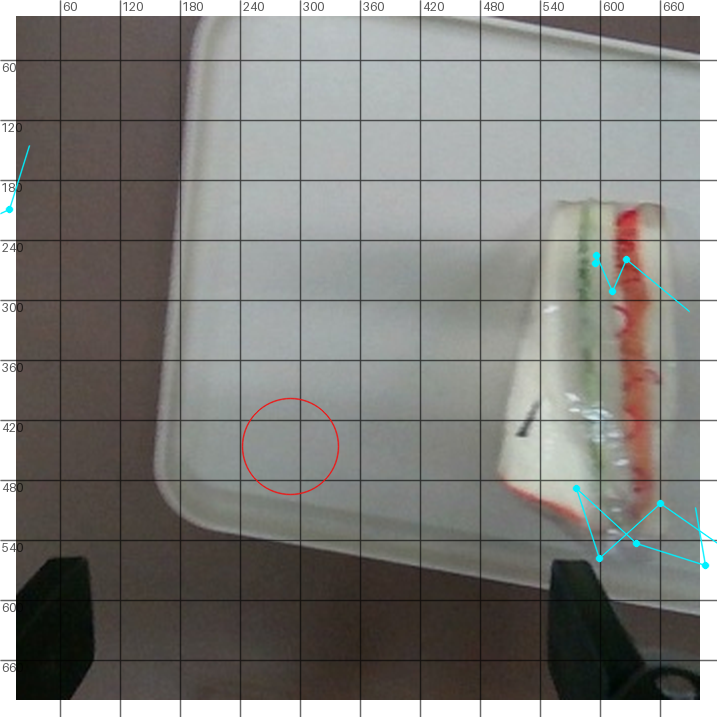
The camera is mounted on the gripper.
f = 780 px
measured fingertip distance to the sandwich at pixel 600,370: 17.7 centimeters
